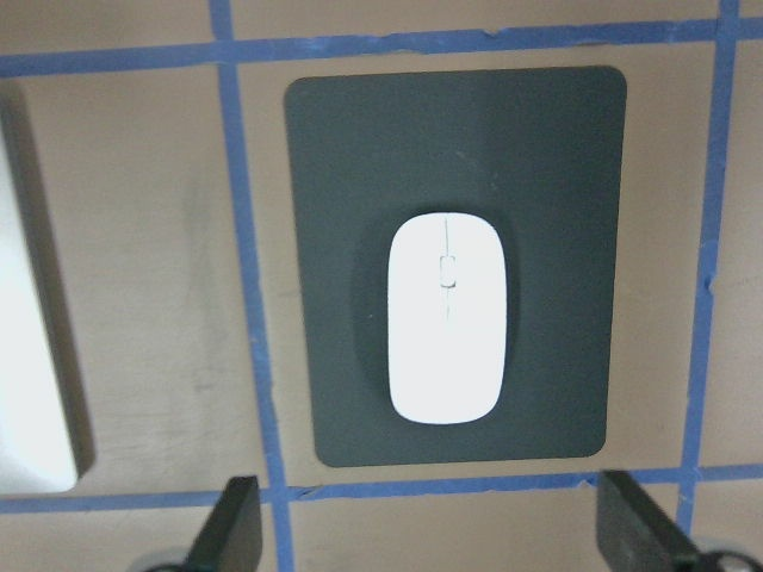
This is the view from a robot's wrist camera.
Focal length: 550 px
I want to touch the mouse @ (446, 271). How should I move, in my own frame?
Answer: 0.018 m right, 0.053 m up and 0.111 m forward
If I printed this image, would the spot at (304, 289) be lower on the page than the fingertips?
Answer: no
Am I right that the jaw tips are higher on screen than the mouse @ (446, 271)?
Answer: no
